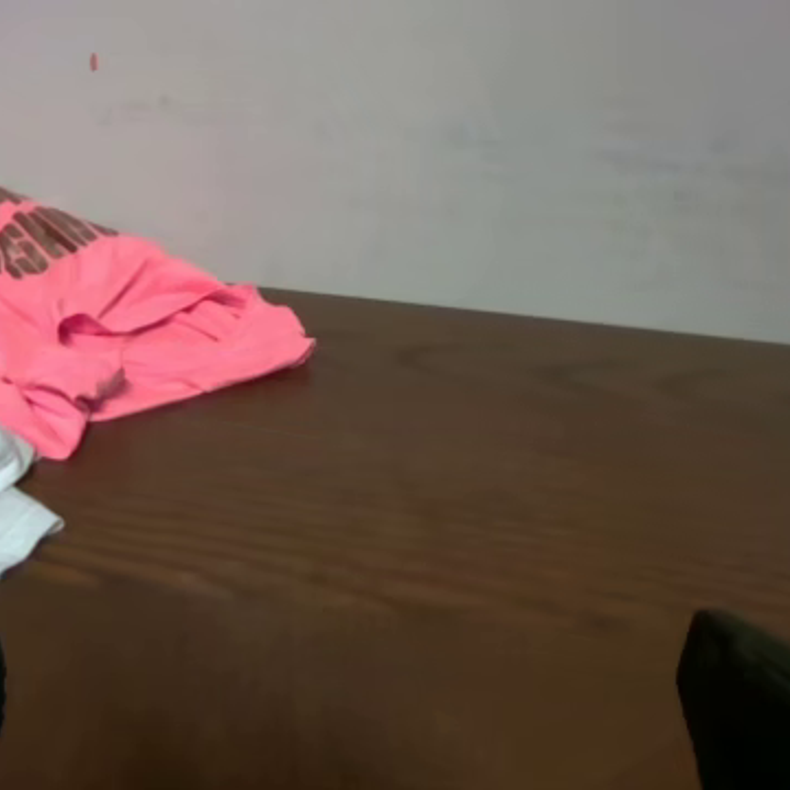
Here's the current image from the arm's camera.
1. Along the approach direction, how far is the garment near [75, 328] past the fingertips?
14.6 inches
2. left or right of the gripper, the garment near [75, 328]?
left
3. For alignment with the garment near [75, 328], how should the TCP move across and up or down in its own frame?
left 6.6 inches; down 3.7 inches
